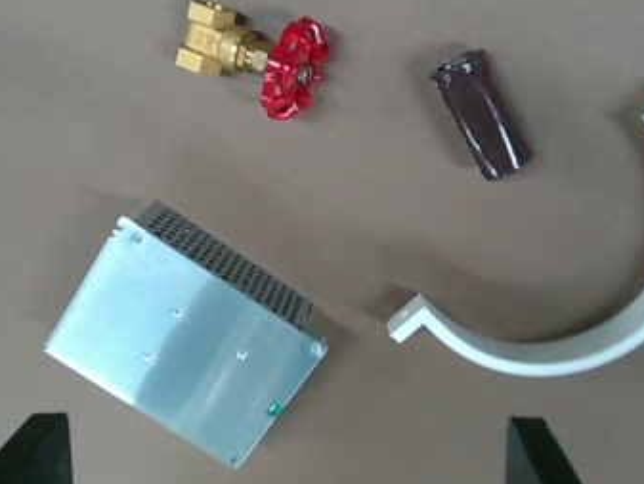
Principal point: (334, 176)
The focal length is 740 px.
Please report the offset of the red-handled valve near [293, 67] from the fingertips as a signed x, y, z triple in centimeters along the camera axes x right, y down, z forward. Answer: (-0.9, -11.3, 18.6)
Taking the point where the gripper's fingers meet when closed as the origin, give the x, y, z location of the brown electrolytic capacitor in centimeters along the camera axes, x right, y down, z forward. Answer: (9.4, -7.5, 20.6)
